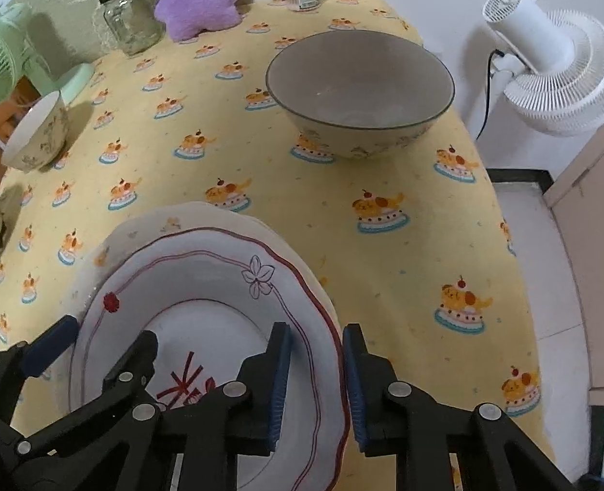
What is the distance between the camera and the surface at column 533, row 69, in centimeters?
The depth is 32.8 cm.
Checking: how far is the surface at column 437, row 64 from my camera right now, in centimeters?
Roughly 17.0 cm.
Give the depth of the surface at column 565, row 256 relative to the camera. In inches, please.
It's 32.9 in away.
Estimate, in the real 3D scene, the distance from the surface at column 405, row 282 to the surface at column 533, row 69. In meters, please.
Somewhere around 0.490 m.
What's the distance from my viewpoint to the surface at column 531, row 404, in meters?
I'd say 0.135 m.
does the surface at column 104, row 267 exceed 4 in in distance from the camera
yes
